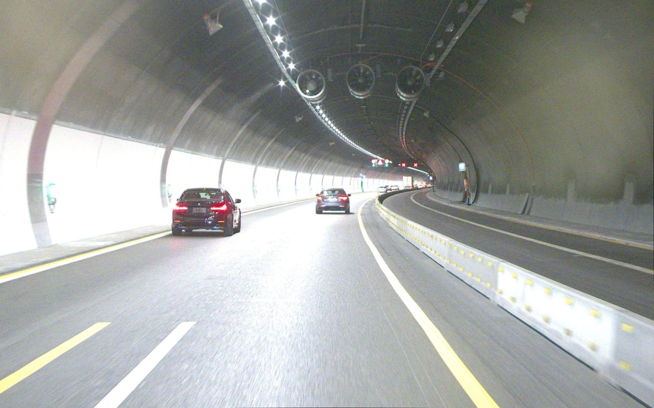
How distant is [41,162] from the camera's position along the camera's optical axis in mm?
27723

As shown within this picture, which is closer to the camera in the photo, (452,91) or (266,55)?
(266,55)

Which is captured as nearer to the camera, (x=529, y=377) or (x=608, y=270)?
(x=529, y=377)

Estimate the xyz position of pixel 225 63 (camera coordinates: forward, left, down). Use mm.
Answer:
(43906, 3731, -5110)

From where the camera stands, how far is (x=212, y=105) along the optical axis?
49561 mm

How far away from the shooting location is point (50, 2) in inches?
889

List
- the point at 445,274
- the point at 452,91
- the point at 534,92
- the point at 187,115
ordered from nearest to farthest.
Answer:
the point at 445,274 → the point at 187,115 → the point at 534,92 → the point at 452,91

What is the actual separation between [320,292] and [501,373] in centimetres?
737

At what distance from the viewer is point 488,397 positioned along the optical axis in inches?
330

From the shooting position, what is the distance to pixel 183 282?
18106 mm

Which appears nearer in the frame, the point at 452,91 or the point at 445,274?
the point at 445,274

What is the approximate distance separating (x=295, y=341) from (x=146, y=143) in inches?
1187

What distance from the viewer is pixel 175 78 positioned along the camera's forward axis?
39.0 m

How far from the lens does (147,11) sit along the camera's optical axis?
29.0m

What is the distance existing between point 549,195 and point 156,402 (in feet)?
162

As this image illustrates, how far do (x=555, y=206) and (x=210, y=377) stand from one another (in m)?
45.6

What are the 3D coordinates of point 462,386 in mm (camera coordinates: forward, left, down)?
(8822, -1042, 1404)

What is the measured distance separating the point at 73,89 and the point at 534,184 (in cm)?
3697

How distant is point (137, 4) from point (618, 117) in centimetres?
1844

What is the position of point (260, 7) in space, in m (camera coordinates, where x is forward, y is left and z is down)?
(36.78, 2.05, -6.04)

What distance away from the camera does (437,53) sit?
178 feet

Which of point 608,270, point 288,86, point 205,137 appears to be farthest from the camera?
point 288,86

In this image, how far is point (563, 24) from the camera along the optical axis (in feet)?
116
